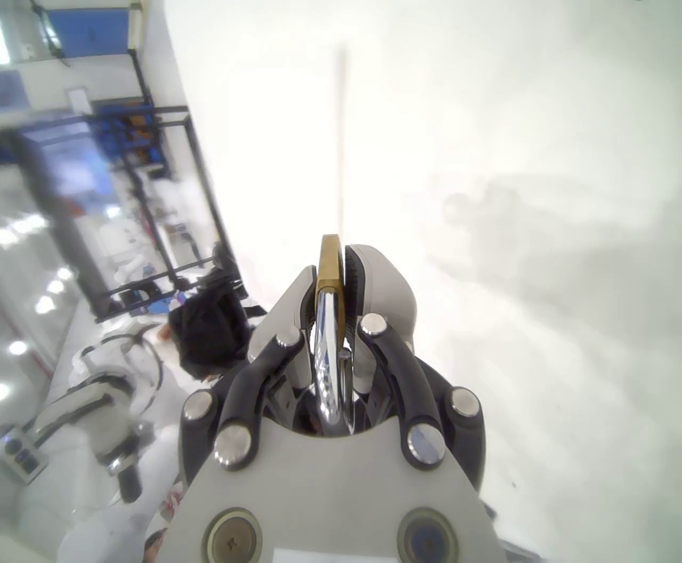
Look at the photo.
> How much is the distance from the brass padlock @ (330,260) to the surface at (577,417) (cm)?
15.8 centimetres
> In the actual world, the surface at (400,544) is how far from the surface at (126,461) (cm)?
37.7 centimetres
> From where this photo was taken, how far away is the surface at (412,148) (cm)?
14.9 centimetres
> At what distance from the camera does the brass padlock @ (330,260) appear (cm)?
9.7 centimetres
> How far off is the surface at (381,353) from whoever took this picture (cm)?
7.5 centimetres
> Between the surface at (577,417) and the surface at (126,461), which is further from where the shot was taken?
the surface at (126,461)
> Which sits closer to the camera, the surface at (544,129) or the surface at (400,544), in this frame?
the surface at (400,544)
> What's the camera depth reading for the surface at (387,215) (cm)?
18.5 centimetres
